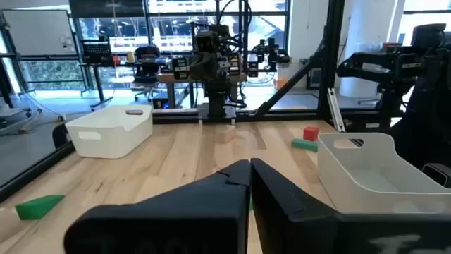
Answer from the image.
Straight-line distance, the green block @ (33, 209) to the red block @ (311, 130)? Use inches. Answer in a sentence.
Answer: Going straight from the green block @ (33, 209) to the red block @ (311, 130) covers 23.8 inches.
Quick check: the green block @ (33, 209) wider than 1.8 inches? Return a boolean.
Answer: false
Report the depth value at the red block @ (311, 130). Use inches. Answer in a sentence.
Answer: From where the picture was taken, the red block @ (311, 130) is about 24.4 inches away.
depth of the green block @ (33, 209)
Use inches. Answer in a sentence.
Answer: The green block @ (33, 209) sits 13.6 inches from the camera.
